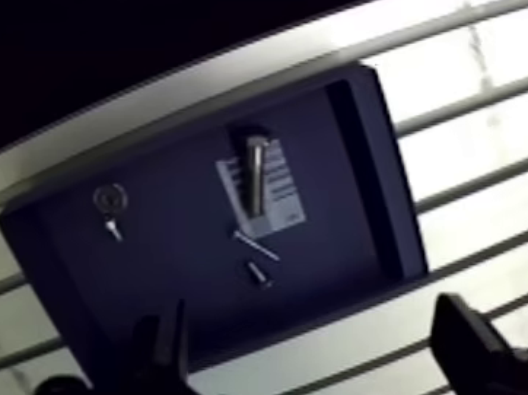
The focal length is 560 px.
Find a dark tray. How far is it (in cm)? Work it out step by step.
Position in the image: (107, 282)
Edges: (44, 304), (401, 168)
Apparent size = √((401 - 44)² + (304 - 168)²) = 382 px
Real size ≈ 20.7 cm
Depth = focal length × real size / apparent size = 560 × 20.7 / 382 = 30.3 cm
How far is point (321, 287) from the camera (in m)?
0.330
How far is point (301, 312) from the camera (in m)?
0.328
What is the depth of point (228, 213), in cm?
30.9
